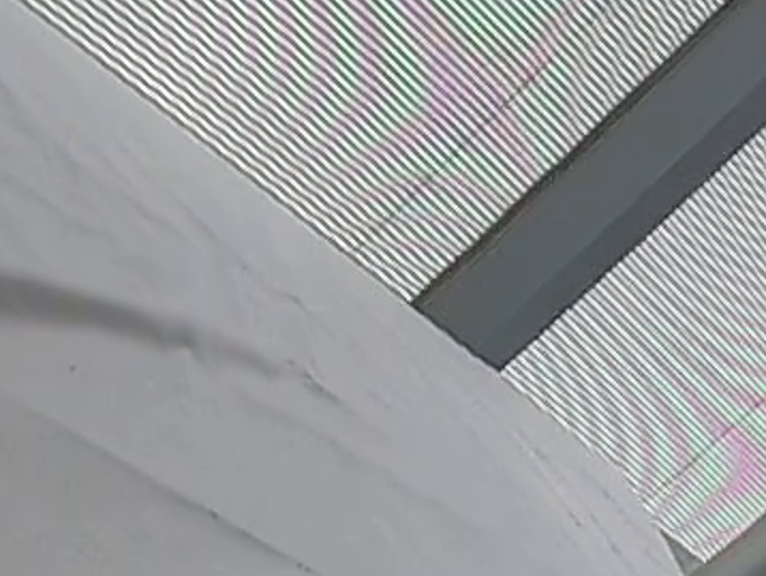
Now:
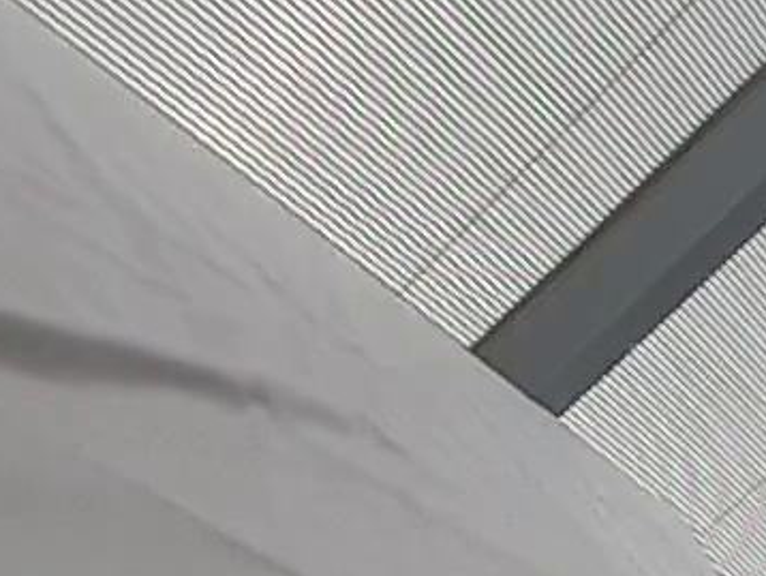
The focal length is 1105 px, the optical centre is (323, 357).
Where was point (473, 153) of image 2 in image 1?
[414, 104]
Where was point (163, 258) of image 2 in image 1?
[90, 200]
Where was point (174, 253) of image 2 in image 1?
[102, 197]
